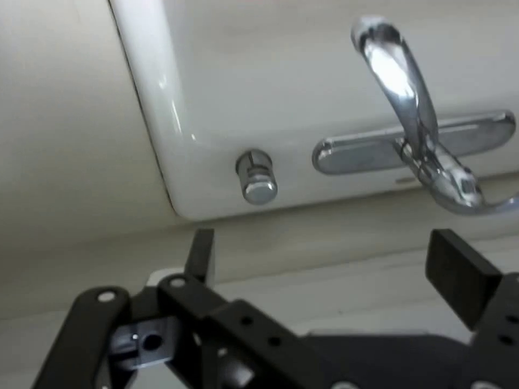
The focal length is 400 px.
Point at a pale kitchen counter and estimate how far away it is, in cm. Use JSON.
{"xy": [61, 140], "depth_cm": 43.6}
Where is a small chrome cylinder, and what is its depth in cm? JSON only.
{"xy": [257, 178], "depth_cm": 44.3}
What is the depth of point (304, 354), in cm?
7.8
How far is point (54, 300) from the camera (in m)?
0.485
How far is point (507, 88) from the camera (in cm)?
46.4
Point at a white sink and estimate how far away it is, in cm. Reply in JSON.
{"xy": [278, 59], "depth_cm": 40.9}
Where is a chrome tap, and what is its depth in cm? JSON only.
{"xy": [419, 130], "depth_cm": 35.0}
